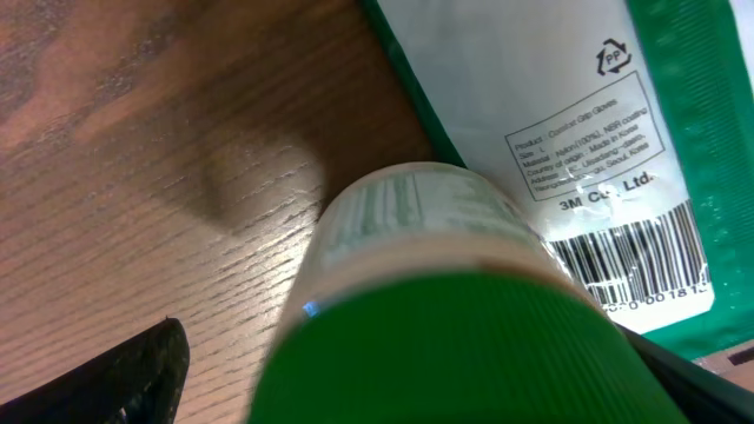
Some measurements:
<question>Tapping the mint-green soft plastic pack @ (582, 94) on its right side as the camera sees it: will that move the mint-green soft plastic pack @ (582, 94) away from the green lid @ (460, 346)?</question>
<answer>no</answer>
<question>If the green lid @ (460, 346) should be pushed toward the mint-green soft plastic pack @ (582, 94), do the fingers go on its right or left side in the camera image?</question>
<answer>left</answer>
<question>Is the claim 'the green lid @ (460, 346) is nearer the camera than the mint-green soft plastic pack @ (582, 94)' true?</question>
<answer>yes</answer>
